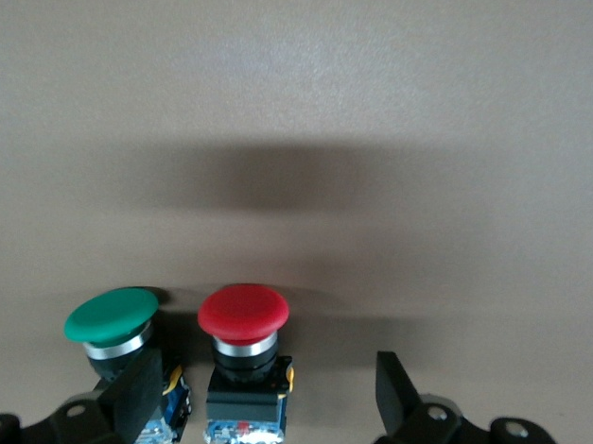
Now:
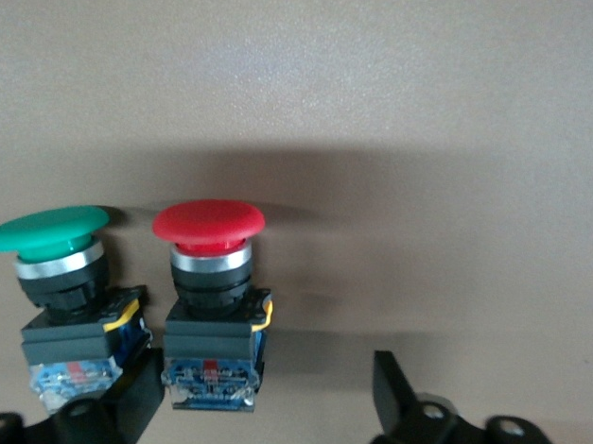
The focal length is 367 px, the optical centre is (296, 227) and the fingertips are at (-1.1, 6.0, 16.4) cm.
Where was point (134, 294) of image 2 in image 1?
[177, 360]
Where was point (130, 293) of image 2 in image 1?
[174, 360]
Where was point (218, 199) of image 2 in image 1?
[248, 284]
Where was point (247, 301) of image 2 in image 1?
[273, 370]
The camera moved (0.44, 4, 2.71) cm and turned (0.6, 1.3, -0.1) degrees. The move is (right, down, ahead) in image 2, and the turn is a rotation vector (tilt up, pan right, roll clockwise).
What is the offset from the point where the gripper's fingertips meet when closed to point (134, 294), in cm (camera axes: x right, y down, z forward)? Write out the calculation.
Match in image 1: (177, 360)
Lens distortion: small
Corrected for the turn = (177, 360) rotated by (-0.6, -1.3, 0.1) degrees = (167, 365)
Parallax in y = 365 − 294 = 71 px
Pixels from centre = 365 − 227 = 138 px
Depth = (focal length × move down − pixels from centre × move ahead) ÷ parallax = (367 × 4 − 138 × 2.71) ÷ 71 = (1468 − 373.98) ÷ 71 = 1094.02 ÷ 71 = 15.4 cm
Right of the camera = (x − centre x) × depth ÷ focal length = (134 − 296) × 15.4 ÷ 367 = -6.8 cm
Down from the camera = (y − centre y) × depth ÷ focal length = (294 − 227) × 15.4 ÷ 367 = 2.8 cm
From the fingertips = (right, down, depth) − fingertips = (-6.8, 2.8, 15.4) − (-1.1, 6.0, 16.4) = (-5.7, -3.2, -1.0) cm
Between the fingers? no
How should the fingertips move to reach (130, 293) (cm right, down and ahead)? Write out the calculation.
Match in image 1: (174, 360)
Lens distortion: small
Corrected for the turn = (174, 360) rotated by (-0.6, -1.3, 0.1) degrees = (164, 365)
Parallax in y = 365 − 293 = 72 px
Pixels from centre = 365 − 227 = 138 px
Depth = (focal length × move down − pixels from centre × move ahead) ÷ parallax = (367 × 4 − 138 × 2.71) ÷ 72 = (1468 − 373.98) ÷ 72 = 1094.02 ÷ 72 = 15.2 cm
Right of the camera = (x − centre x) × depth ÷ focal length = (130 − 296) × 15.2 ÷ 367 = -6.9 cm
Down from the camera = (y − centre y) × depth ÷ focal length = (293 − 227) × 15.2 ÷ 367 = 2.7 cm
From the fingertips = (right, down, depth) − fingertips = (-6.9, 2.7, 15.2) − (-1.1, 6.0, 16.4) = (-5.8, -3.3, -1.2) cm
Between the fingers? no
